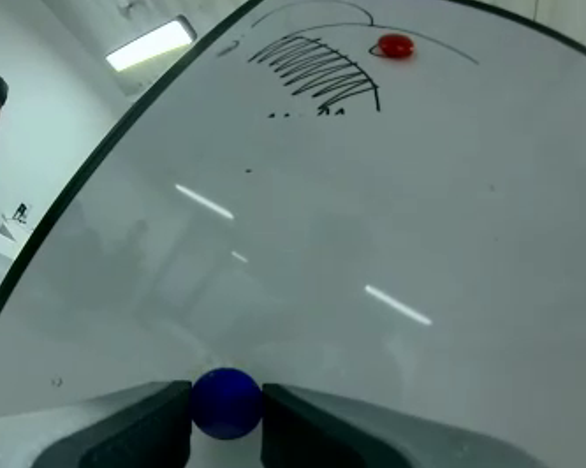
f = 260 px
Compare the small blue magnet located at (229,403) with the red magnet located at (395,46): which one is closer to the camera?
the small blue magnet

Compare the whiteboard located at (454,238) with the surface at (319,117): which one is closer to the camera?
the whiteboard located at (454,238)

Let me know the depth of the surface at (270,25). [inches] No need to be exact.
I'd estimate 10 in.

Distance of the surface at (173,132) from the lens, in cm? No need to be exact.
Roughly 19 cm.

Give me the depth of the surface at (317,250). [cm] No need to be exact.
It's roughly 13 cm from the lens.

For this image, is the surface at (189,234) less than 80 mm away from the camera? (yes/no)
No.

